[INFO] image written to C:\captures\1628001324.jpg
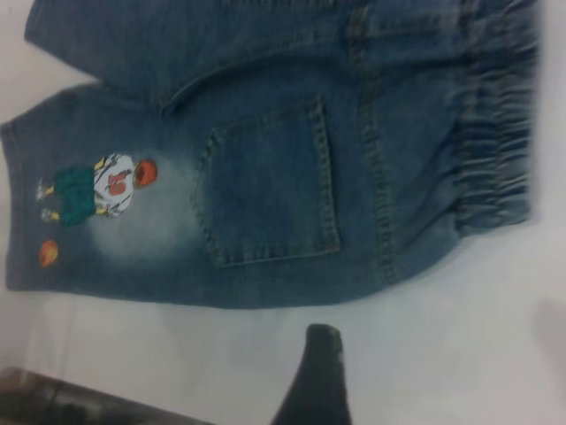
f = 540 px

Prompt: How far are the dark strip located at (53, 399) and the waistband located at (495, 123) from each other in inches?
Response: 17.9 in

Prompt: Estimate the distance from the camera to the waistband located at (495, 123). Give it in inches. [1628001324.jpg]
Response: 12.5 in

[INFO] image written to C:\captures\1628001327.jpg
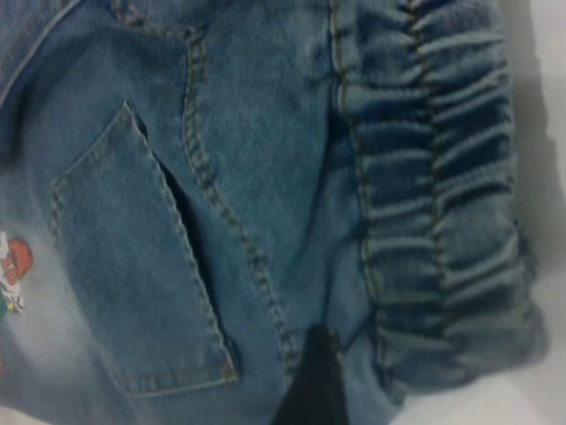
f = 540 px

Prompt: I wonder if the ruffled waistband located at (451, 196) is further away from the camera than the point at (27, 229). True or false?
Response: false

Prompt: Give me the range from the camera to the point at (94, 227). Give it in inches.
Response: 10.4 in

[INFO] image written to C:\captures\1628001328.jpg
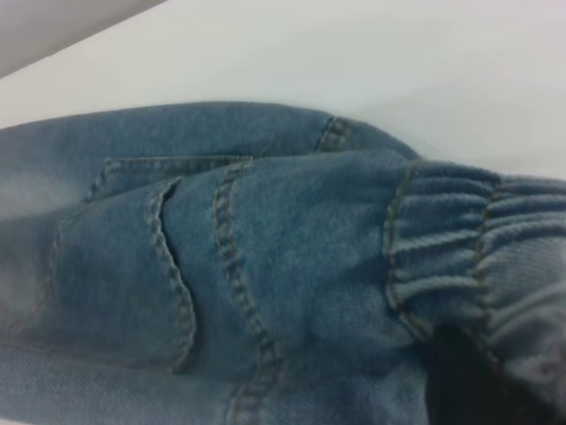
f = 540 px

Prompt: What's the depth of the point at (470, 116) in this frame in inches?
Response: 8.0 in

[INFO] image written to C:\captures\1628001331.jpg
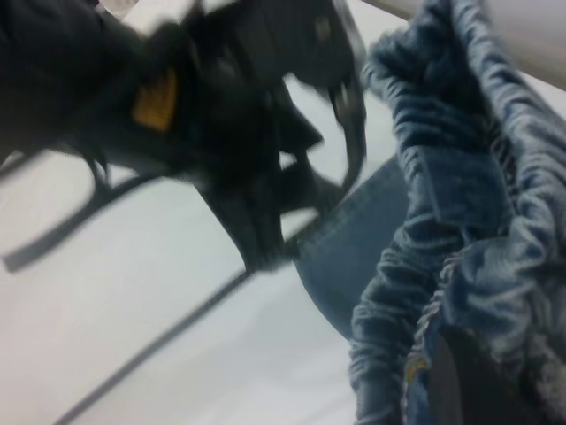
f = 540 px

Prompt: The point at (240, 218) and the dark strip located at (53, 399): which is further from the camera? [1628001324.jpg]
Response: the dark strip located at (53, 399)

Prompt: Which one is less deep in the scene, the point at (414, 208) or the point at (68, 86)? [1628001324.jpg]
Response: the point at (414, 208)

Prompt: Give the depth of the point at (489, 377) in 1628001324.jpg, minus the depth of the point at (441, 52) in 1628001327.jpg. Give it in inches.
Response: 7.5 in

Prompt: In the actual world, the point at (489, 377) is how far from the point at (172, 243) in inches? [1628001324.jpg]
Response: 10.3 in

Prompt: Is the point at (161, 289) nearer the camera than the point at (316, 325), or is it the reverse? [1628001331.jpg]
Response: the point at (316, 325)

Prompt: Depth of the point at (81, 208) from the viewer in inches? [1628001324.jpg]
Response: 20.3 in

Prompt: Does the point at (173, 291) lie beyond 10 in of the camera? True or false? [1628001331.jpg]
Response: true

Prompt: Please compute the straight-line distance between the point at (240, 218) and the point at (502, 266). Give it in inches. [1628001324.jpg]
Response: 7.5 in

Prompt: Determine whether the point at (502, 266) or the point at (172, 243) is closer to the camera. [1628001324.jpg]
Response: the point at (502, 266)

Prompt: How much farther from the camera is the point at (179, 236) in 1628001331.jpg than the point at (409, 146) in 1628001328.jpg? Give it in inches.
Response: 12.3 in

